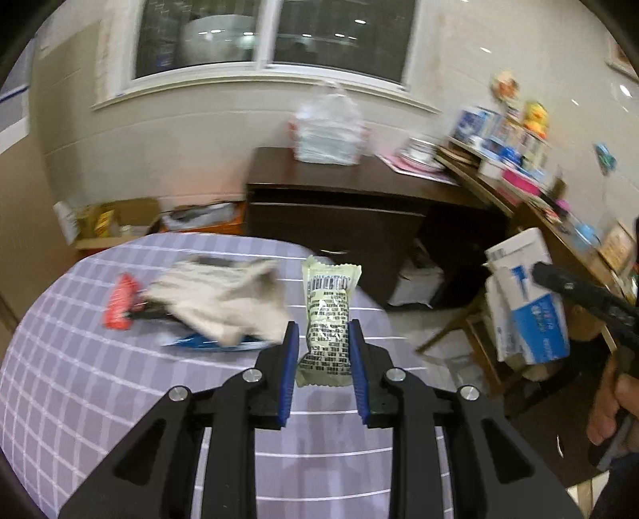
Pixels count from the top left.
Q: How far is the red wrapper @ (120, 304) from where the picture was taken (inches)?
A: Approximately 7.9 inches.
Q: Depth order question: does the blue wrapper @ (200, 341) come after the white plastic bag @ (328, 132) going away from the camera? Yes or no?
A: No.
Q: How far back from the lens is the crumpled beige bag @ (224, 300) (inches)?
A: Approximately 8.6 inches.
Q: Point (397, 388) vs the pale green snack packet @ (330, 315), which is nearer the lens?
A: Point (397, 388).
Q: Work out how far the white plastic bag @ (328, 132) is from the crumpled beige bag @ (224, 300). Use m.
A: Approximately 0.717 meters.
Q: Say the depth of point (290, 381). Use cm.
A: Approximately 8.2 centimeters.
